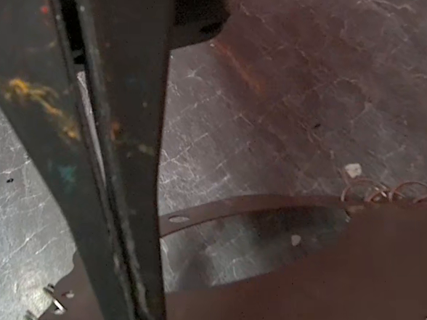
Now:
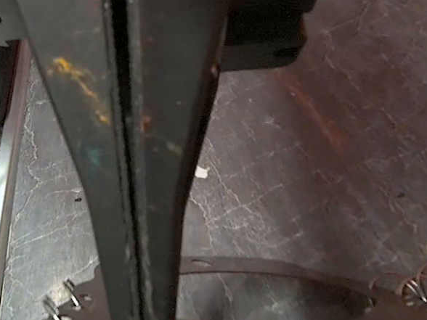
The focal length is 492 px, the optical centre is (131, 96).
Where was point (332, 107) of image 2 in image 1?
[250, 51]
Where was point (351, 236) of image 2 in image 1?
[274, 171]
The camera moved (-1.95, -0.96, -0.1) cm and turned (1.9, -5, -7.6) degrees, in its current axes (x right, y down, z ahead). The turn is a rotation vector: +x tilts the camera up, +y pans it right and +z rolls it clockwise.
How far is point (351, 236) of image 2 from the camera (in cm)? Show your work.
Same point in image 1: (274, 171)
Lens distortion: small, but non-square pixels can throw off triangulation
Estimated depth: about 23.3 cm
